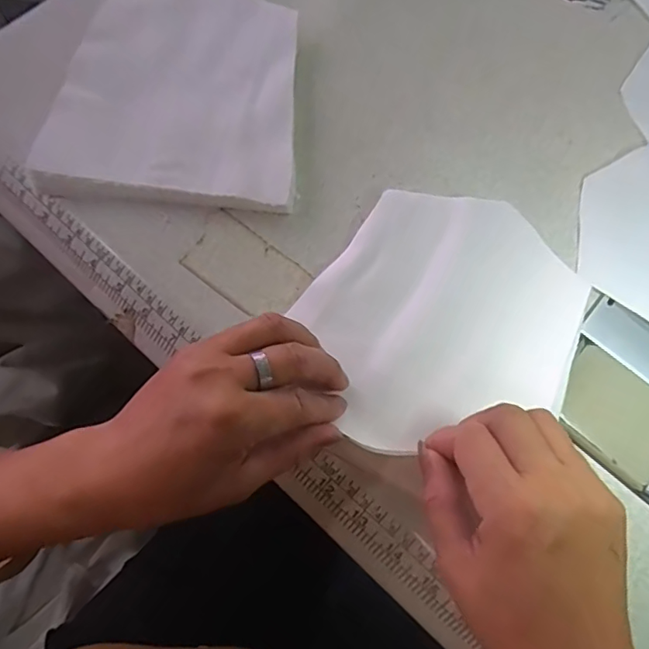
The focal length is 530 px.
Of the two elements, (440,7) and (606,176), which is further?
(440,7)

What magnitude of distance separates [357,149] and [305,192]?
0.051 metres

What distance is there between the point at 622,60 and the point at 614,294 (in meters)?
0.193

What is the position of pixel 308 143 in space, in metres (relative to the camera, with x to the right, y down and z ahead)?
(-0.011, -0.127, 0.366)

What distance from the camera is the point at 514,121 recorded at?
384 millimetres

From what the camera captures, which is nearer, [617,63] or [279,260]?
[279,260]

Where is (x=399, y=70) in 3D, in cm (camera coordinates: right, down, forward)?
(5.7, -19.2, 39.5)

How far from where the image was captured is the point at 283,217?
1.154 ft

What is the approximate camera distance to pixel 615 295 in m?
0.338

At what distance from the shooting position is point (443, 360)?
12.49 inches

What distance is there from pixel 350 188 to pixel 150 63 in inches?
6.85

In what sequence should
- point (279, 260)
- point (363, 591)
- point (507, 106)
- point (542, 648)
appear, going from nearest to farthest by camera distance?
point (542, 648) < point (279, 260) < point (507, 106) < point (363, 591)

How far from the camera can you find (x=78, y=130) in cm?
35.7

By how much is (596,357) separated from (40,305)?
65.4 centimetres

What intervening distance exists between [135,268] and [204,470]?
153 millimetres

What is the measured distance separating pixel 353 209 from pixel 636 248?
18.9cm

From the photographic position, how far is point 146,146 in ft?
1.144

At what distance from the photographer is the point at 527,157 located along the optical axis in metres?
0.375

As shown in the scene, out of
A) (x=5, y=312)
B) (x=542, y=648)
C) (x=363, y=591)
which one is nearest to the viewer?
(x=542, y=648)

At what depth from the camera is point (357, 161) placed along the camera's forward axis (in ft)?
1.200

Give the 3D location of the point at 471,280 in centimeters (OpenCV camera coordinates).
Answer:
(9.3, -2.8, 33.2)

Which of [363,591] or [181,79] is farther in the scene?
[363,591]

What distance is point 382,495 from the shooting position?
0.297 m
